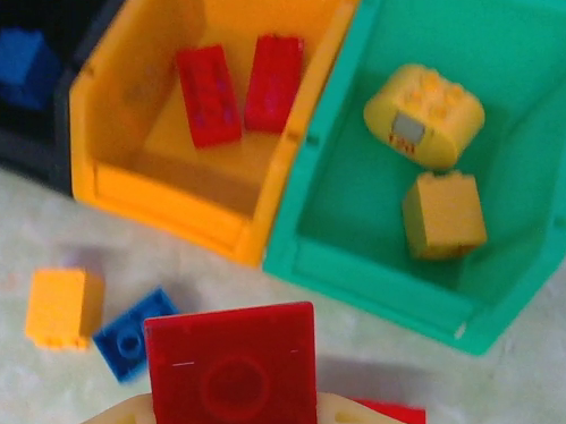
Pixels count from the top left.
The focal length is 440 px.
Confirm or deny: the yellow brick at [68, 296] is wider than 2 cm.
Yes
Which object has the greater depth, the red lego brick at [231, 373] or the orange plastic bin at [149, 183]?
Between the red lego brick at [231, 373] and the orange plastic bin at [149, 183], the object deeper in the scene is the orange plastic bin.
Of the yellow brick at [68, 296] and the red oblong lego at [275, 84], which sits deeper in the scene?
Depth comparison of the yellow brick at [68, 296] and the red oblong lego at [275, 84]: the farther is the red oblong lego.
